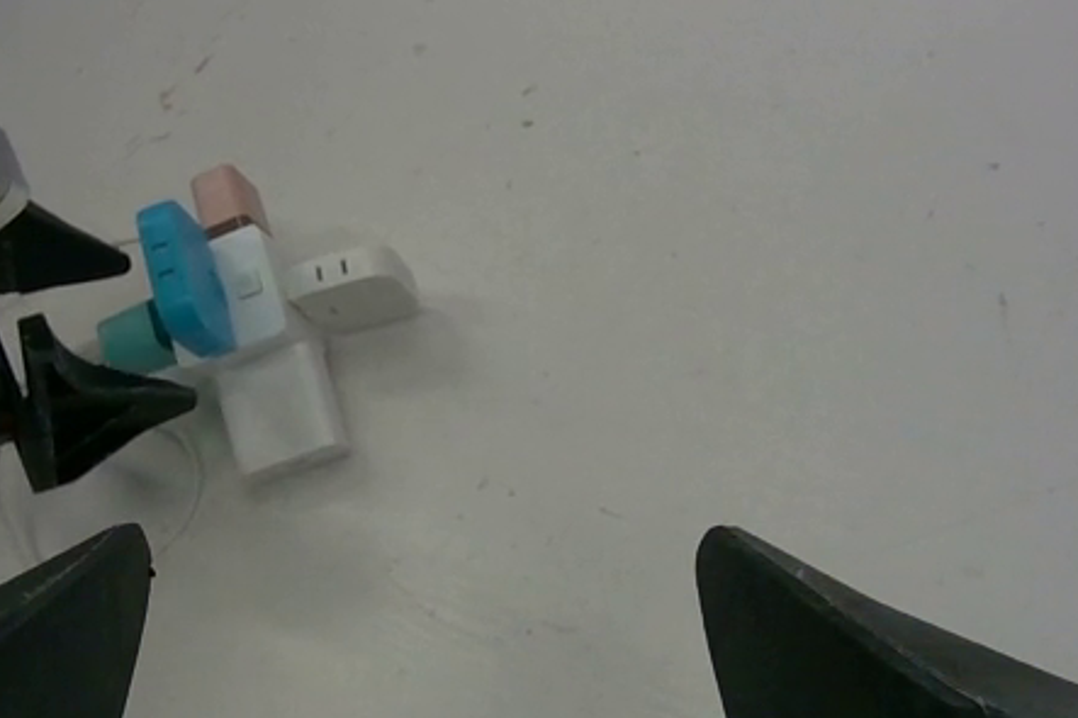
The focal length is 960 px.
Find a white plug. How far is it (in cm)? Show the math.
Position in the image: (349, 290)
Endpoints: (291, 303), (412, 276)
Apparent size = sqrt((412 - 291)^2 + (303 - 276)^2) = 124 px
True size ≈ 6.1 cm
Distance = focal length * true size / apparent size = 960 * 6.1 / 124 = 47.2 cm
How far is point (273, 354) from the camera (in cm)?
47.5
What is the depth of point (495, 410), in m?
0.481
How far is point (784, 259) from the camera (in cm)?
47.6
